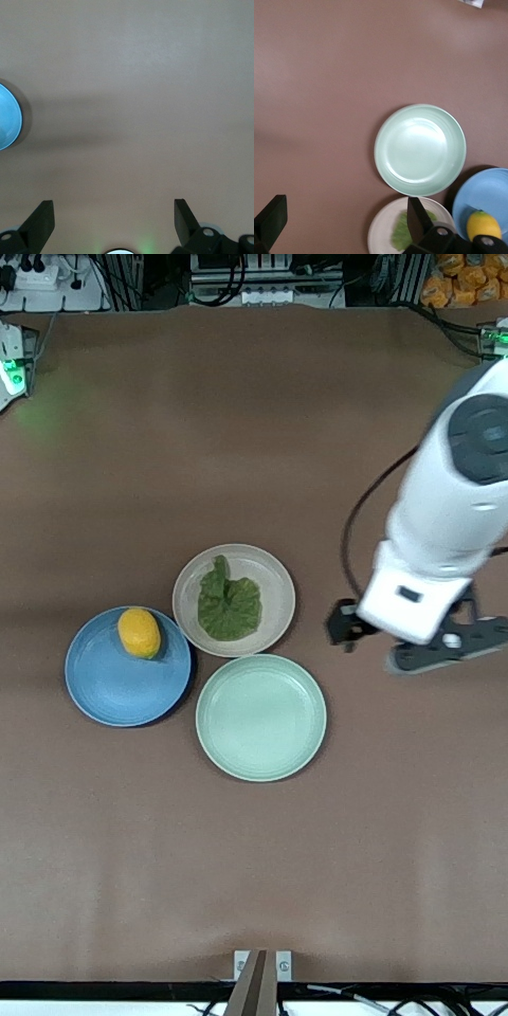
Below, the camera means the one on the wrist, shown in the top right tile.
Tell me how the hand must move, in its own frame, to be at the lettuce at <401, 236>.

0.103 metres to the right, 0.207 metres down, 0.282 metres forward

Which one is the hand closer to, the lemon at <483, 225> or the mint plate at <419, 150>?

The mint plate

